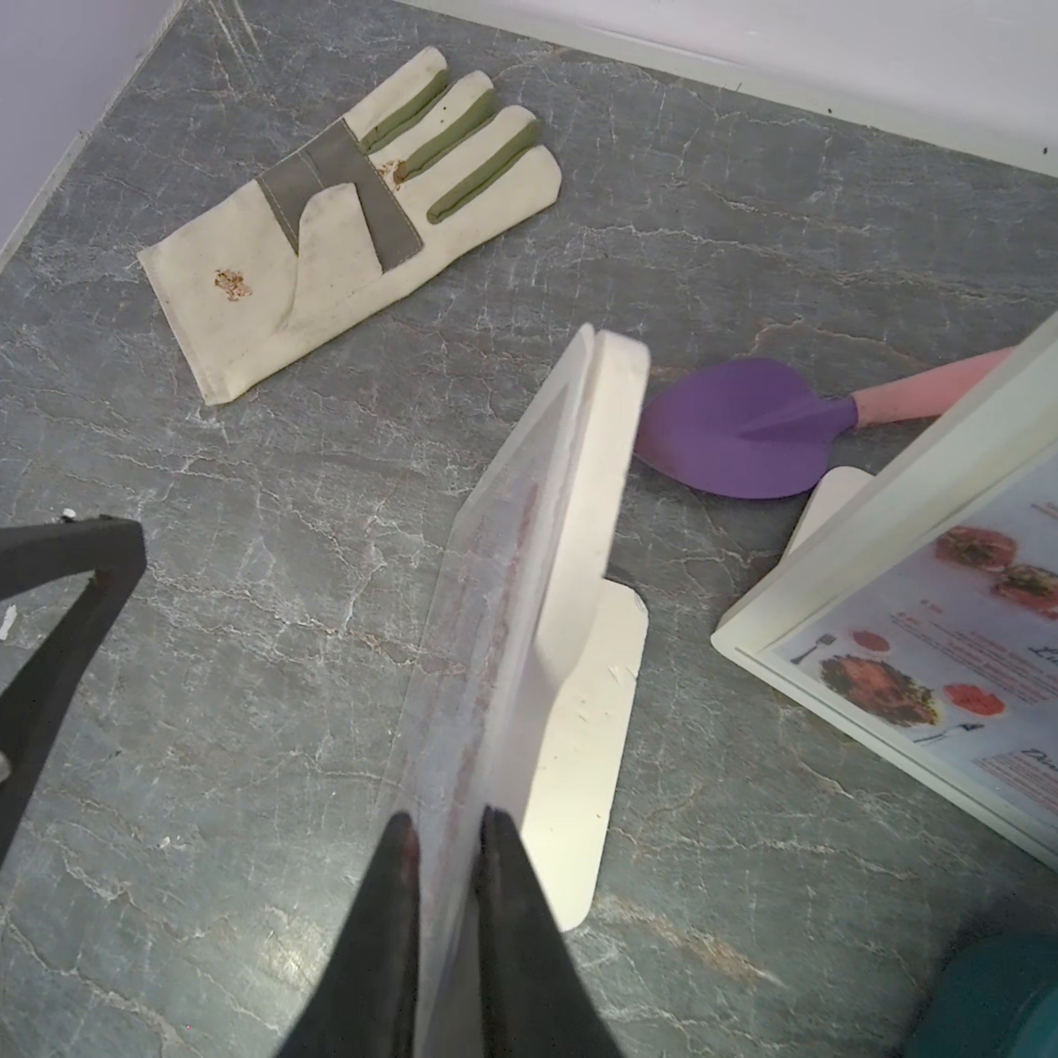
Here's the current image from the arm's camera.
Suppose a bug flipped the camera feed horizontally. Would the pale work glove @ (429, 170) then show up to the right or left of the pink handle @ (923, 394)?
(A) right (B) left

(A)

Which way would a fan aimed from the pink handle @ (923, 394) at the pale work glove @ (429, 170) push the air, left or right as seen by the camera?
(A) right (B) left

(B)

